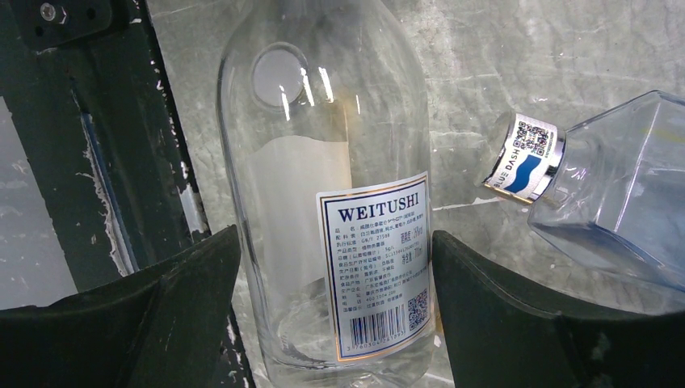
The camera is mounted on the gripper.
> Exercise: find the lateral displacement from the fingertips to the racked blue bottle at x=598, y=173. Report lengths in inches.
About 3.7in right.
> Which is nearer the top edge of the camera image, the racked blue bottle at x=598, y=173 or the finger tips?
The racked blue bottle at x=598, y=173 is closer to the top edge than the finger tips.
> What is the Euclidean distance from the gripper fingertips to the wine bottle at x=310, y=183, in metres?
About 0.040m.
